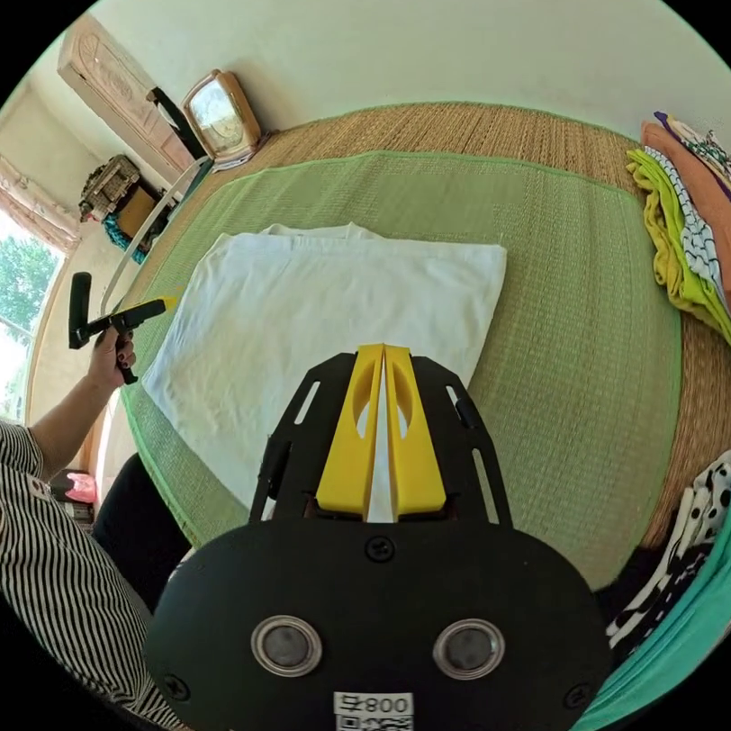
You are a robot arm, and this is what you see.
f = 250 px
Q: Depth estimate for the surface at (201, 397), please. Report lengths in cm. Digits only.
A: 39.3
Q: Would you say the surface at (367, 179) is behind the surface at (253, 213), depth-wise, from the camera's view?
A: No
Q: camera to the surface at (590, 326) longer than camera to the surface at (183, 203)?
A: No
Q: the depth at the surface at (594, 417)? Report lengths in cm. Digits only.
A: 18.7
Q: What's the straight distance from the surface at (454, 198) over to the surface at (590, 326)? Report lengths in cm. Digits only.
A: 26.9
Q: What's the 3D distance the surface at (253, 213) to the surface at (183, 203)? Report lengths in cm. Digits only.
A: 81.4
